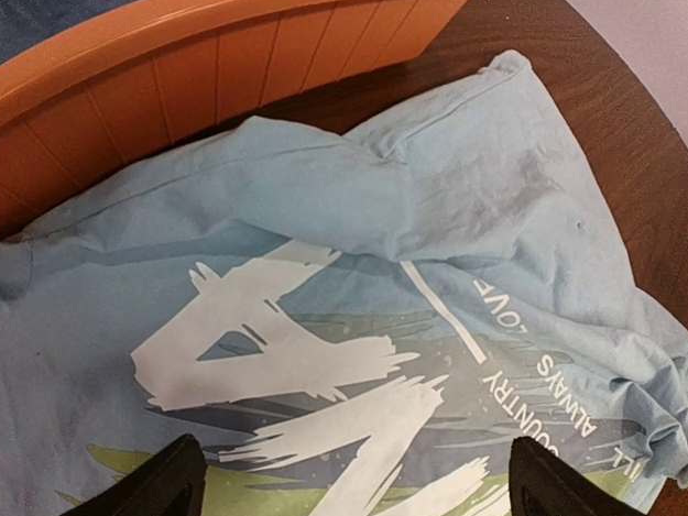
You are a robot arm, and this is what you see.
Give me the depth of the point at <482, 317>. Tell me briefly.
7.1 inches or so.
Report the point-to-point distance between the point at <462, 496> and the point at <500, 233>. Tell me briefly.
~5.3 inches
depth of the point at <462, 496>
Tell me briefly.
6.0 inches, roughly.
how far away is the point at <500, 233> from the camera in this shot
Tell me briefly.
Depth: 6.9 inches.
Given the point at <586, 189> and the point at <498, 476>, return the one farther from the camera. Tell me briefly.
The point at <586, 189>, by depth.
